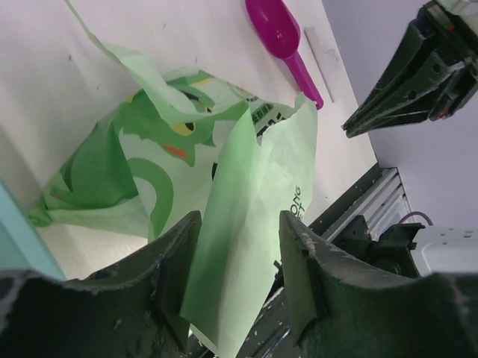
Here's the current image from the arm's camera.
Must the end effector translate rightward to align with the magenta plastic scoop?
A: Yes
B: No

A

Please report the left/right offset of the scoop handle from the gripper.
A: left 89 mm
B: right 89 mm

B

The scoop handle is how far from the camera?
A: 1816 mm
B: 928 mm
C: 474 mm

C

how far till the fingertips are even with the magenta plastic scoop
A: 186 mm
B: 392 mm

B

